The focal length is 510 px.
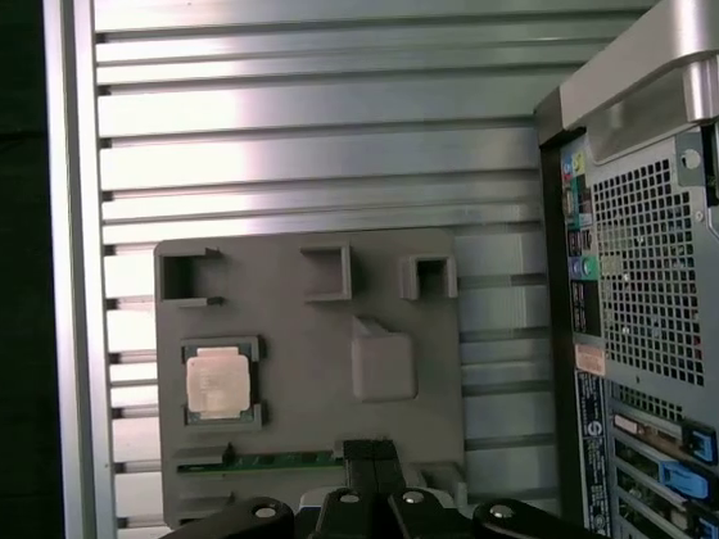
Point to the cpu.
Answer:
[216, 381]

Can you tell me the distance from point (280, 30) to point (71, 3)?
0.523 ft

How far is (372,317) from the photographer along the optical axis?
37.1 centimetres

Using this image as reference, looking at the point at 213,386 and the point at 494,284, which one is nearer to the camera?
the point at 213,386

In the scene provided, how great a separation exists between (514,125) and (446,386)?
20.2 cm

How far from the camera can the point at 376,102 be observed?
0.380m

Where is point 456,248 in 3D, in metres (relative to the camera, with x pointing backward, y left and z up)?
(-0.382, -0.072, 0.016)

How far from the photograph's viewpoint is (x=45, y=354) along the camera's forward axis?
1.160 m

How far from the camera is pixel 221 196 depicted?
37.3 centimetres

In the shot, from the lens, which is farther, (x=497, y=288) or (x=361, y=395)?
(x=497, y=288)

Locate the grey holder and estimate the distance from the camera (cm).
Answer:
[317, 359], 36.8 cm

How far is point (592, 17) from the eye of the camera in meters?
0.390

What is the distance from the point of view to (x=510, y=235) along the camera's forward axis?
1.260 feet

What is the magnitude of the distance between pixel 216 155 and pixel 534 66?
0.819 ft

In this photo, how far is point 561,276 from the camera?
0.368m

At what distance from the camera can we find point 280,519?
0.104m

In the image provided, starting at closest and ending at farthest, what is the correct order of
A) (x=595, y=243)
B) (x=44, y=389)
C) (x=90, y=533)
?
(x=595, y=243)
(x=90, y=533)
(x=44, y=389)

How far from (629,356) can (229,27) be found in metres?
0.353

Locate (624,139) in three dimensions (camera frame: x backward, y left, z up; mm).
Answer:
(-294, -151, 74)
